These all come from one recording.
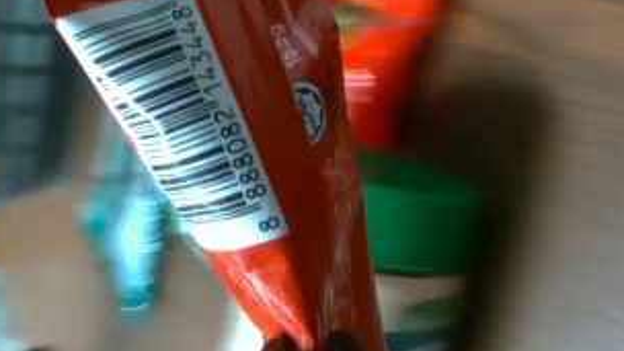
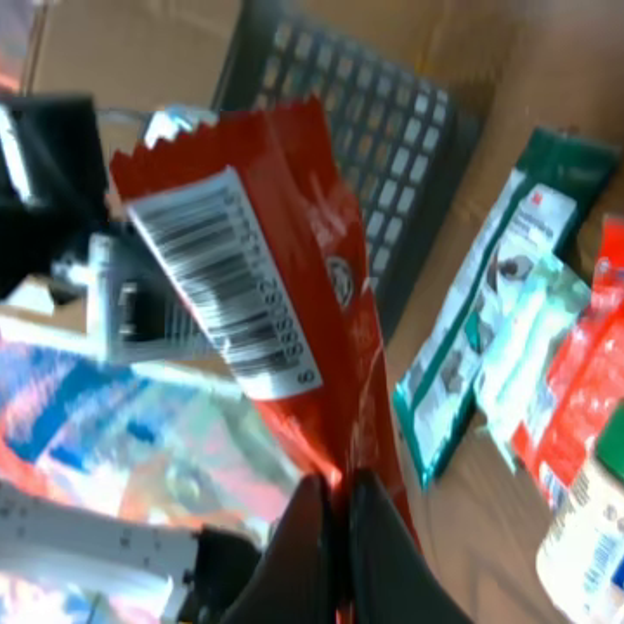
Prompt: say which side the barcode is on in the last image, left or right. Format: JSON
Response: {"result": "left"}

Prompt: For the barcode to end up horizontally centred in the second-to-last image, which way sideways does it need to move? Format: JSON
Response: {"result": "right"}

